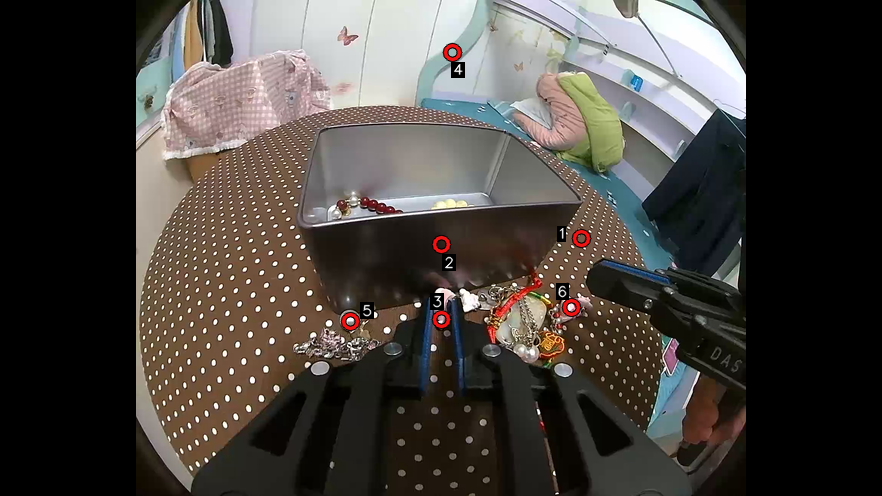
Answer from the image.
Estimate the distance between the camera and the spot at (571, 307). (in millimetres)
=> About 137 mm.
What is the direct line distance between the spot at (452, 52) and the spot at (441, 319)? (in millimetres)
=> They're about 1639 mm apart.
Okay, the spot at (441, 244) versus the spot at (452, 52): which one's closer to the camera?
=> the spot at (441, 244)
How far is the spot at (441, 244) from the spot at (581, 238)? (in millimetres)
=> 177 mm
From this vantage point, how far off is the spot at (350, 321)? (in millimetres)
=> Roughly 109 mm.
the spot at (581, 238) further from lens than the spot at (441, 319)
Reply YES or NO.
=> YES
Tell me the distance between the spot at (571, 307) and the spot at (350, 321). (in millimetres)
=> Looks like 137 mm.
